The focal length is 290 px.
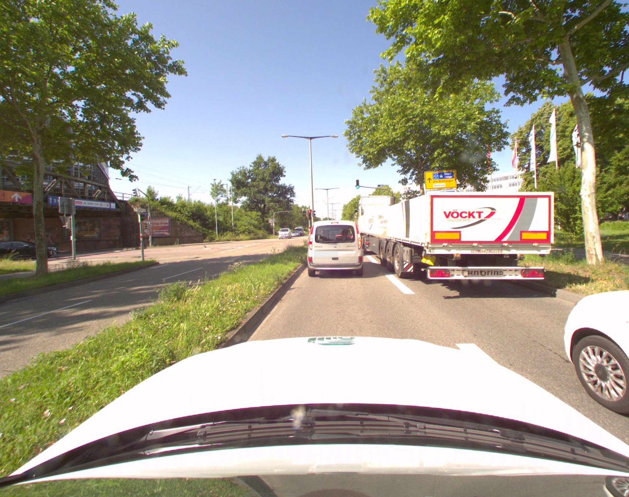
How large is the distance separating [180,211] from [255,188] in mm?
27561

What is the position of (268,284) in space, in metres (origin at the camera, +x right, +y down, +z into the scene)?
(-1.01, 0.80, 6.76)

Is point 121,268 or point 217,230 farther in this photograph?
point 217,230

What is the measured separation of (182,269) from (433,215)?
38.3ft

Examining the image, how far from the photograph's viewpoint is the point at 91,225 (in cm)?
3987

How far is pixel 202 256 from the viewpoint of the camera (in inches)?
844

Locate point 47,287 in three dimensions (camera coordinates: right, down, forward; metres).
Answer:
(-8.58, 1.22, 9.94)

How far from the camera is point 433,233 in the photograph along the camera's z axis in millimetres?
5782

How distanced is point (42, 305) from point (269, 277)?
566cm

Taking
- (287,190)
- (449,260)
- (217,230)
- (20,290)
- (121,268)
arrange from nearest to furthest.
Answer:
(449,260), (20,290), (121,268), (217,230), (287,190)

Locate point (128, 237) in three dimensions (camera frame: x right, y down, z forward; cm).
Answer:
(-2602, -161, 4216)

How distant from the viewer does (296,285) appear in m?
7.90

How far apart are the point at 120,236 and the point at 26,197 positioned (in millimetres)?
12840

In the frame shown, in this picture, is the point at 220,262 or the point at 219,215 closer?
the point at 220,262

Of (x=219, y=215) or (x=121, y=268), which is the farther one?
(x=219, y=215)

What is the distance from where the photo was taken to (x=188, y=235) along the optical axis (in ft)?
151

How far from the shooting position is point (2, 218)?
3678 cm

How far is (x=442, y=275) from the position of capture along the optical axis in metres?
6.12

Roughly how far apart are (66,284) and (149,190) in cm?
4070

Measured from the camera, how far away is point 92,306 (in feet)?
22.9

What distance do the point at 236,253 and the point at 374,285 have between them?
16869 millimetres

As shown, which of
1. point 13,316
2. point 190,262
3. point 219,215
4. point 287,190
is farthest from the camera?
point 287,190

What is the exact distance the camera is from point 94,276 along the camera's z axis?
470 inches
